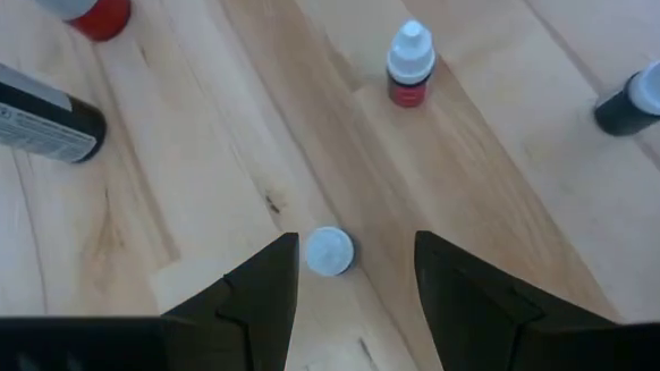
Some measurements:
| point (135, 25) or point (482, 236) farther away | point (135, 25) |
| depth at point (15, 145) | 16.5 cm |
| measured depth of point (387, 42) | 17.5 cm |
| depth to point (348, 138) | 17.0 cm |
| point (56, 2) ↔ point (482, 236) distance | 23.0 cm |
